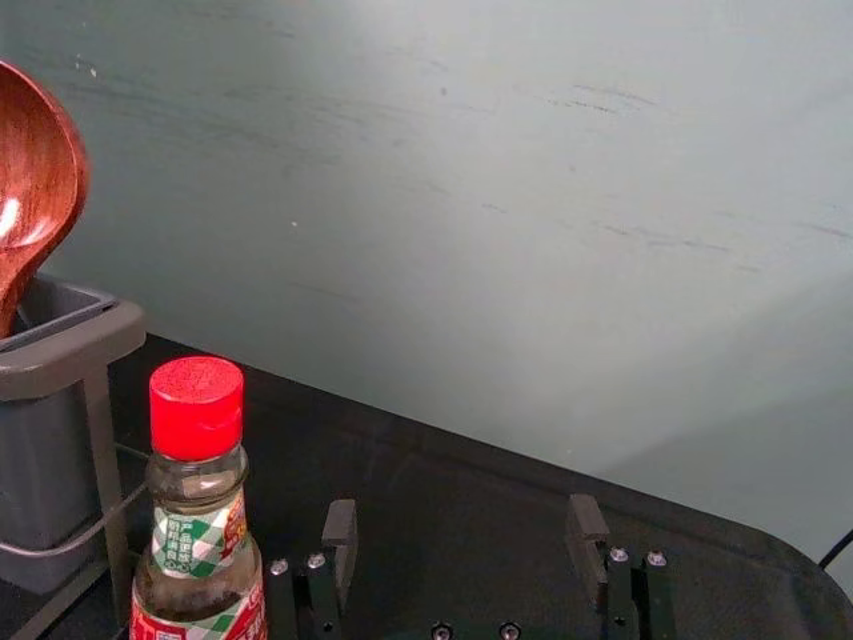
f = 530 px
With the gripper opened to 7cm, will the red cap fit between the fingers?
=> yes
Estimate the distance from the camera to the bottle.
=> 19.2cm
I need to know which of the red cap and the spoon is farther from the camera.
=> the spoon
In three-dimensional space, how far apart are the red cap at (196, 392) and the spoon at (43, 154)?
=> 11.7cm
